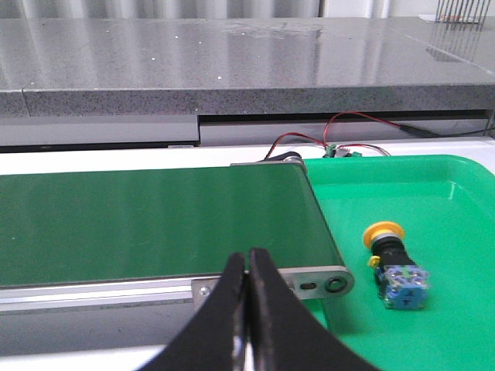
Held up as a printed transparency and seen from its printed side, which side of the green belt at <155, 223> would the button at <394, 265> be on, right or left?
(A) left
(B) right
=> (B)
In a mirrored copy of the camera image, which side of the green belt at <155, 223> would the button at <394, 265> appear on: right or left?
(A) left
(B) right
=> (A)
